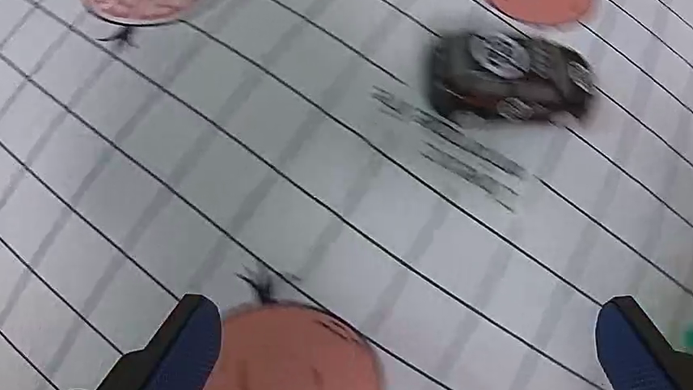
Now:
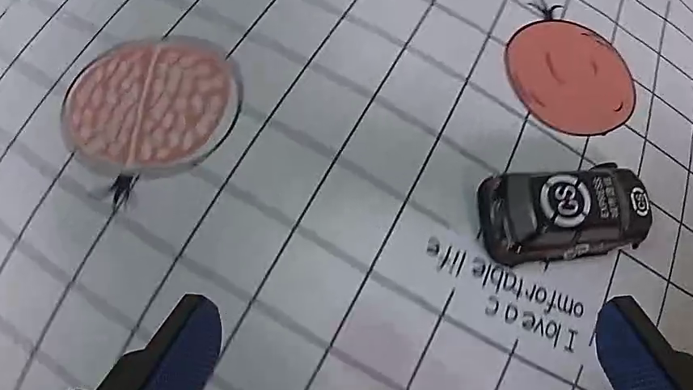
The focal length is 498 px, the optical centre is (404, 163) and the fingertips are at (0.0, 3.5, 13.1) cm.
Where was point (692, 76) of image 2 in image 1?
out of view
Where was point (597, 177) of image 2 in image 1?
[538, 44]
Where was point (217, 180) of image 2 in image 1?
[205, 32]
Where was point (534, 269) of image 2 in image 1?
[473, 124]
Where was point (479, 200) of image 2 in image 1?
[430, 62]
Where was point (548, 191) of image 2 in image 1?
[484, 43]
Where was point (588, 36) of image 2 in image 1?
out of view
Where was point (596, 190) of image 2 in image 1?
[534, 52]
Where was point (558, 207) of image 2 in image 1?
[492, 58]
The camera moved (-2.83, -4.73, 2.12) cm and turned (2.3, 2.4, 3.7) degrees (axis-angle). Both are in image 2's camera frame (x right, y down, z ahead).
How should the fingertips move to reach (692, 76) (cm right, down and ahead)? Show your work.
Match in image 1: out of view, so can't triangulate
Depth ≈ 24.2 cm
Right of the camera ≈ 16.1 cm
Down from the camera ≈ -4.9 cm
Offset = (right, down, depth) - fingertips = (16.1, -4.9, 24.2) - (0.0, 3.5, 13.1) = (16.1, -8.4, 11.1) cm
Between the fingers? no
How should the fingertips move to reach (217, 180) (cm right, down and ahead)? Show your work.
Match in image 1: (205, 32)
Lens distortion: too large to triangulate
Depth ≈ 16.7 cm
Right of the camera ≈ -6.6 cm
Down from the camera ≈ 0.6 cm
Offset = (right, down, depth) - fingertips = (-6.6, 0.6, 16.7) - (0.0, 3.5, 13.1) = (-6.6, -2.9, 3.6) cm
Between the fingers? no
